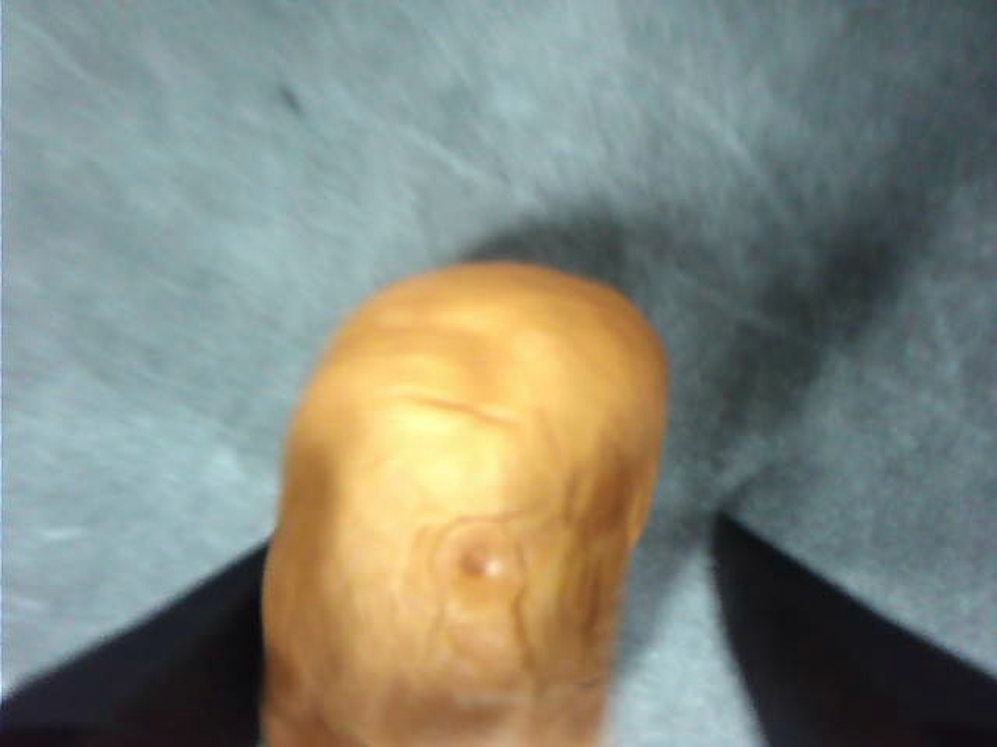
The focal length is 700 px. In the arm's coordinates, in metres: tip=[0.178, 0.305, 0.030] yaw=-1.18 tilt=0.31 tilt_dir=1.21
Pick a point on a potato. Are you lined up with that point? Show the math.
Potato: pixel (469, 515)
Going straight down, the gripper lands at: (516, 539)
Offset right in the picture ≈ 0.004 m
Offset up in the picture ≈ 0.021 m
Picture right, in the arm's axes = (cos(yaw), sin(yaw)) = (cos(-1.18), sin(-1.18)) = (0.381, -0.925)
Picture up, in the arm's axes = (-sin(yaw), cos(yaw)) = (0.925, 0.381)
Move = offset right × picture right + offset up × picture up = 0.004 × (0.381, -0.925) + 0.021 × (0.925, 0.381) = (0.021, 0.004) m
Goal = tip + move = (0.178, 0.305) + (0.021, 0.004) = (0.199, 0.309) m
Distance to move = √(0.021² + 0.004²) = 0.021 m
Lined up (within 0.02 m)? 0.021 ≥ 0.02, so no
